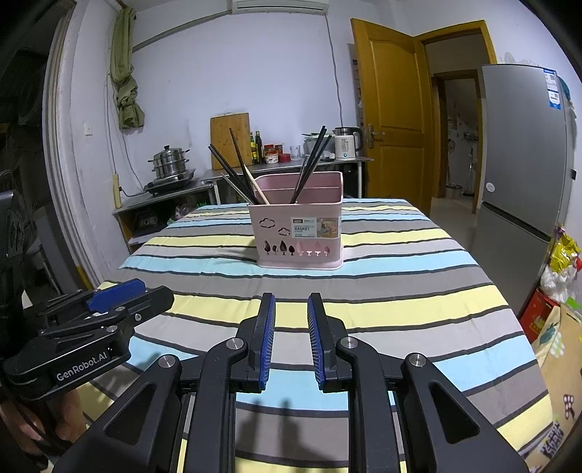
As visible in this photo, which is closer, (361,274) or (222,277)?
(361,274)

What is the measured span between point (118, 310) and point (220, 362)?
0.087m

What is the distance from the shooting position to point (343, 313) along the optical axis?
0.859ft

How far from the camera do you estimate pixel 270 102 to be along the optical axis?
1535 mm

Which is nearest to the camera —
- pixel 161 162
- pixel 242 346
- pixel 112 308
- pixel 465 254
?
pixel 242 346

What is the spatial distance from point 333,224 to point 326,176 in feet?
0.351

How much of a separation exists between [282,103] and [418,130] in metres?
1.202

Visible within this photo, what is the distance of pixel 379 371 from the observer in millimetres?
61

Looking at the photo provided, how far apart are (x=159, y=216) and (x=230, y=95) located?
3.544ft

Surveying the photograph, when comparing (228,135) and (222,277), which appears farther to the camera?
(228,135)

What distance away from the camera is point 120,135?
1.208 metres

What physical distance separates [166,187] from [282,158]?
2.902 ft

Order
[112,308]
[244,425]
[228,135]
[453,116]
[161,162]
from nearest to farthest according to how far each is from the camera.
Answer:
[112,308] → [244,425] → [161,162] → [228,135] → [453,116]

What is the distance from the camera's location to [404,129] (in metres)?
1.515

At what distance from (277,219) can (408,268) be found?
0.220 metres

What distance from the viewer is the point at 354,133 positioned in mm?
1366

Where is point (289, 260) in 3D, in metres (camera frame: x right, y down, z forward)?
(0.000, 0.025, 0.364)

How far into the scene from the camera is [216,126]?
1.504 meters

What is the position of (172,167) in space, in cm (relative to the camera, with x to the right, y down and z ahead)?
(-78.0, -51.8, 129.5)

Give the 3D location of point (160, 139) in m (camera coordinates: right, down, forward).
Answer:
(-1.036, -0.848, 1.436)

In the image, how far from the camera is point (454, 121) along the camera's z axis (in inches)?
98.53

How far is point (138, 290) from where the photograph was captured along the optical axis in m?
0.164

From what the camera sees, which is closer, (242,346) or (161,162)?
(242,346)
